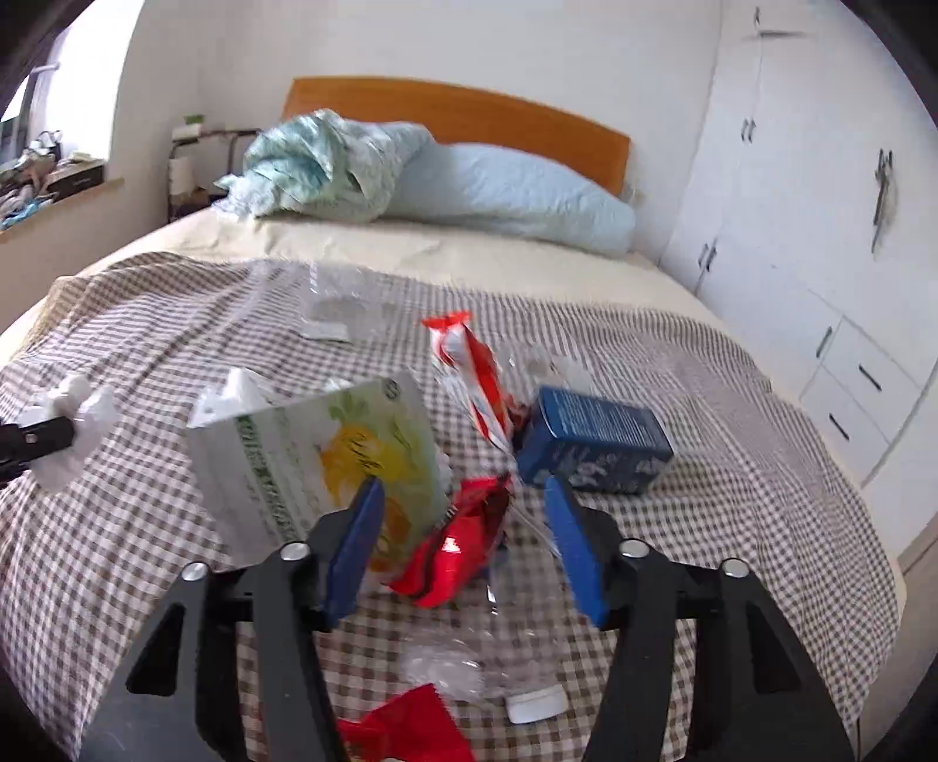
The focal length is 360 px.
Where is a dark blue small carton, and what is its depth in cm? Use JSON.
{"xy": [607, 445], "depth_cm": 26.2}
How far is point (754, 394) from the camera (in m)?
0.514
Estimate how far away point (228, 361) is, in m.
0.309
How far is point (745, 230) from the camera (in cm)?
115.3
